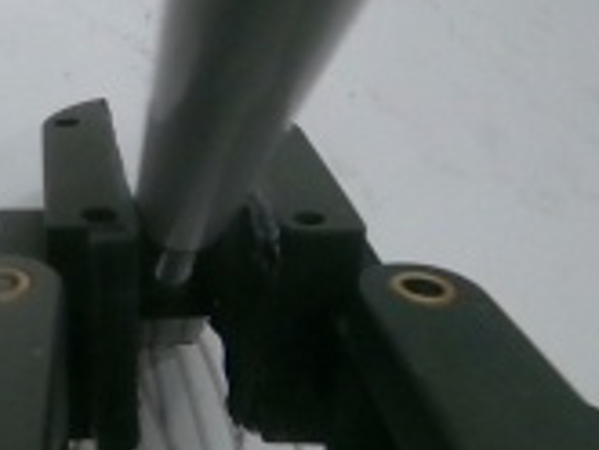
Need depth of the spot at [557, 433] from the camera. 0.07 metres.
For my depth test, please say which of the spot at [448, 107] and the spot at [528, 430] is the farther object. The spot at [448, 107].
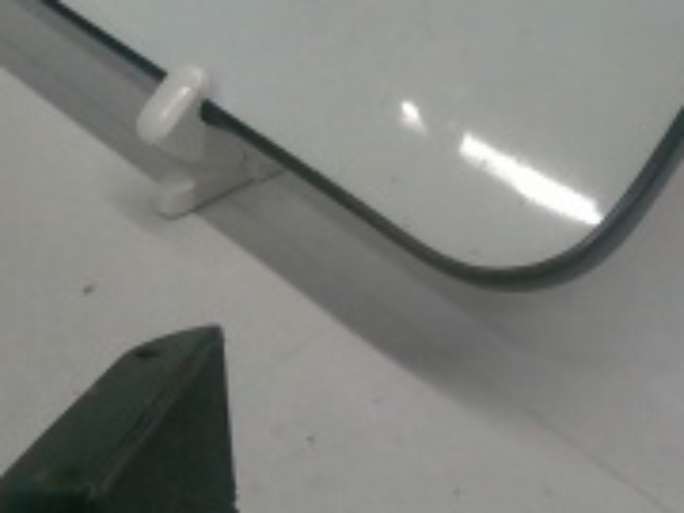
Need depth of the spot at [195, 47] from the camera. 0.23 metres.
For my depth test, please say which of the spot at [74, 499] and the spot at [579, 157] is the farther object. The spot at [579, 157].
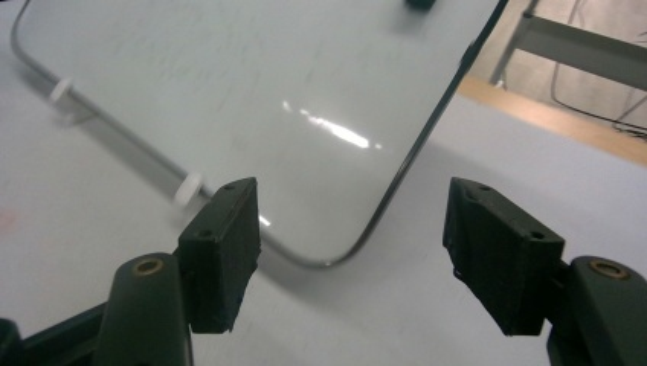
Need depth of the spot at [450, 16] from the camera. 0.18 metres.
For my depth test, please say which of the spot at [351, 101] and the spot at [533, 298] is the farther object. The spot at [351, 101].
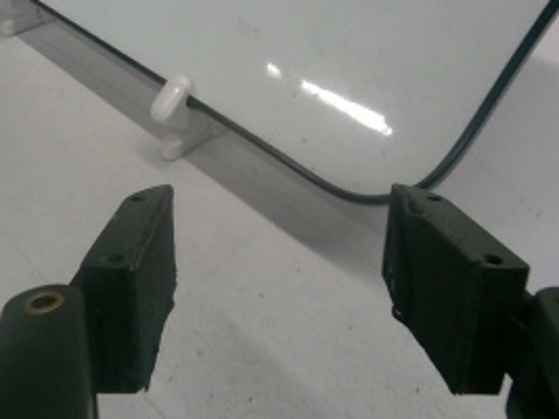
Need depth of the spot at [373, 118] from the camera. 0.17 metres.
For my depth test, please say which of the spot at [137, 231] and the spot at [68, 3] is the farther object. The spot at [68, 3].
